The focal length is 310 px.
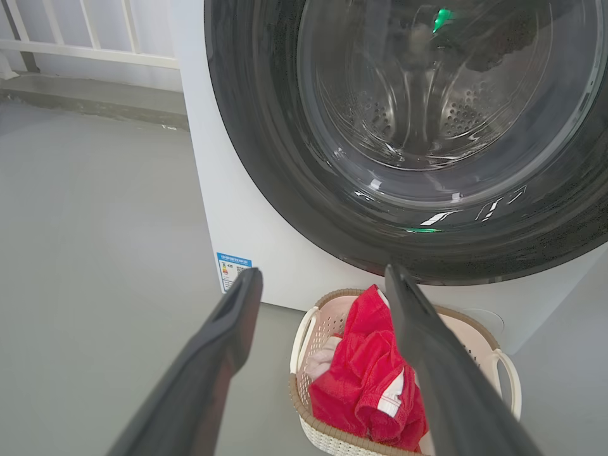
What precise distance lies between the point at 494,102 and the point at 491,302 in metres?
0.328

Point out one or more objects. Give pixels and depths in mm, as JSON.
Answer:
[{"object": "white railing", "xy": [74, 51], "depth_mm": 1411}, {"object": "drum", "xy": [429, 107], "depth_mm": 386}]

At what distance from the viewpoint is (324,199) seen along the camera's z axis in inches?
17.03

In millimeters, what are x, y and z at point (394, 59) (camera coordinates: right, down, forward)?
(110, -204, 371)

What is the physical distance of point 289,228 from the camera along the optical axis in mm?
523

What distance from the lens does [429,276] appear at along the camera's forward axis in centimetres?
42.4

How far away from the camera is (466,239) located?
1.307 ft

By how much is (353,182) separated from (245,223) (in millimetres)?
211

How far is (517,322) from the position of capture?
1.654ft

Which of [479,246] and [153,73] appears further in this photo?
[153,73]

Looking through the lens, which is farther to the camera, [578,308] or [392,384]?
[578,308]

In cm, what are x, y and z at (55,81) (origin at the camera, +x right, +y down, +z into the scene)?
(-118.3, -70.0, 156.2)

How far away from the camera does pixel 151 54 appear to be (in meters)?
1.334

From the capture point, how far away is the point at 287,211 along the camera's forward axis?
1.506ft

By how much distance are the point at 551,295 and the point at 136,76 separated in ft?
5.646

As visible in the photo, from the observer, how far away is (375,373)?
1.364 feet

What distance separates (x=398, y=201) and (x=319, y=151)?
0.132 m

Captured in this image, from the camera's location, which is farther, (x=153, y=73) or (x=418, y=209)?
(x=153, y=73)
